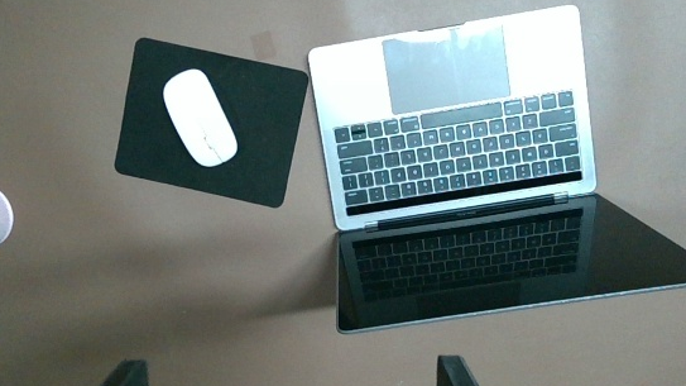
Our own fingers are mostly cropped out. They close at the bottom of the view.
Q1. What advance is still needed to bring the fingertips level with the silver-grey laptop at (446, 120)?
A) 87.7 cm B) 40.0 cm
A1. B

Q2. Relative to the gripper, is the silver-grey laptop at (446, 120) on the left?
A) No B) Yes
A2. A

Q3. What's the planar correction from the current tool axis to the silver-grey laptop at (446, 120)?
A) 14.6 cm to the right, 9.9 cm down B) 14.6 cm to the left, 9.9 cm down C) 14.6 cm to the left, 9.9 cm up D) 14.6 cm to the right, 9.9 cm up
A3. D

